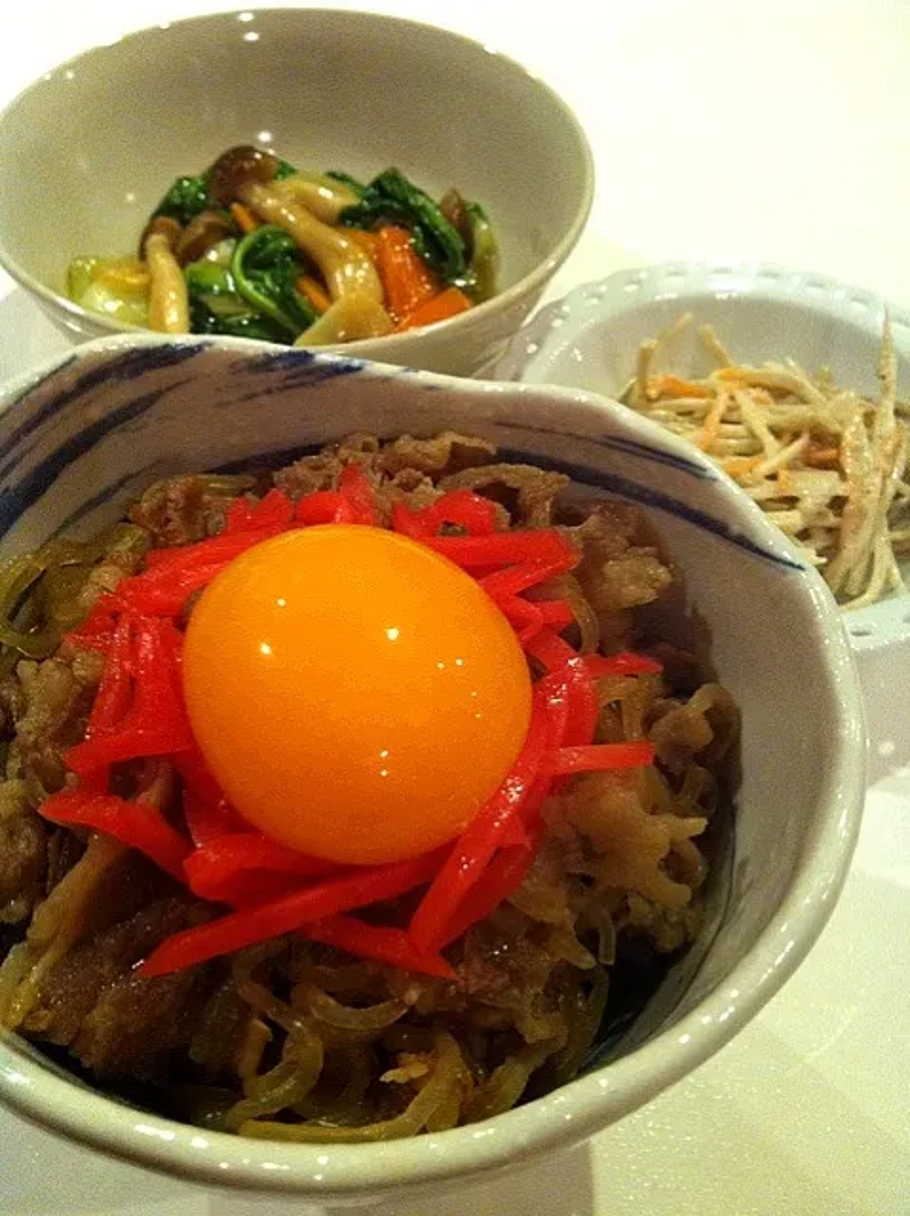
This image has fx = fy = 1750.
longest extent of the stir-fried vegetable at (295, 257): 8.3 centimetres
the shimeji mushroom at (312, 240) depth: 34.1 centimetres
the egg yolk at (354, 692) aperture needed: 4.0 centimetres
